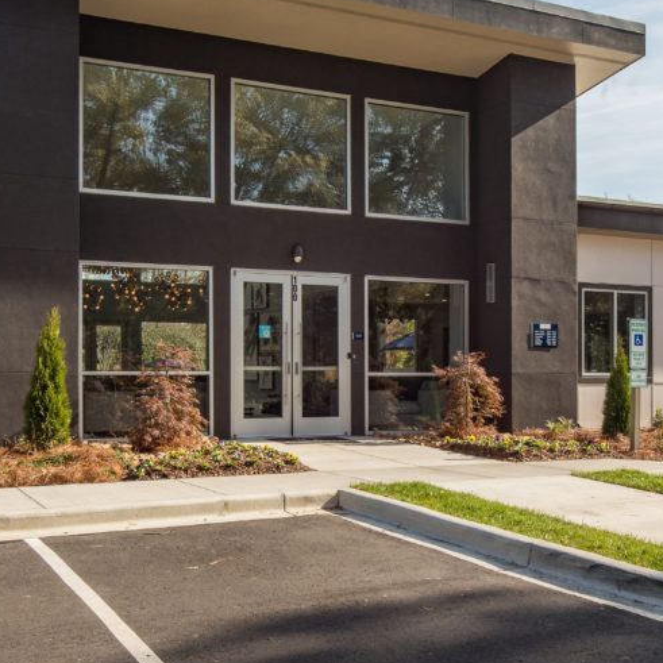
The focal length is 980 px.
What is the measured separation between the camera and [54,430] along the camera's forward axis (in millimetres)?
11483

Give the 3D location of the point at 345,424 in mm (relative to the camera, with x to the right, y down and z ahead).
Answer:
(209, 1424, 15081)

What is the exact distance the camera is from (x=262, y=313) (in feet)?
47.5

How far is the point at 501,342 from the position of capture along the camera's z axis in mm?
15342

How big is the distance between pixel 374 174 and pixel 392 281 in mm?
1730

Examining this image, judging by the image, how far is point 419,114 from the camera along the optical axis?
16031mm

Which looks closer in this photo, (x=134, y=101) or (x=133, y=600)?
(x=133, y=600)

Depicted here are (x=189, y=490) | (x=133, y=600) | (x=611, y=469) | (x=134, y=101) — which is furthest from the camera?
(x=134, y=101)

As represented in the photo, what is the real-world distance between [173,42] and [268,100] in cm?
165

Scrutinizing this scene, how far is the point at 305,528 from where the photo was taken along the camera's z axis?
27.6ft

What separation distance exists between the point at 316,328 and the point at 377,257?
5.07 feet

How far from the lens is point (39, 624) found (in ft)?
18.3

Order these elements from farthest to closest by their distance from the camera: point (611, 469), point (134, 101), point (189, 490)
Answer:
point (134, 101) → point (611, 469) → point (189, 490)

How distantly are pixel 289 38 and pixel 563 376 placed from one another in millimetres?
6781

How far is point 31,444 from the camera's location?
37.5 feet

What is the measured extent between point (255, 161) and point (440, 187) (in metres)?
3.33

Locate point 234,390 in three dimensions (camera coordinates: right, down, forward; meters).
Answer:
(-1.40, 0.85, 14.22)

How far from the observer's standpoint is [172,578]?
261 inches

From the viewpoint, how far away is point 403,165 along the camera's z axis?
51.8 ft

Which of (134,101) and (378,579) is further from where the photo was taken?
(134,101)

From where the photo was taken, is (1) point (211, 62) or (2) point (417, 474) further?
(1) point (211, 62)

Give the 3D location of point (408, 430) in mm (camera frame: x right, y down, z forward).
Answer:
(1221, 1557, 15563)

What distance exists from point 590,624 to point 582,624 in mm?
49
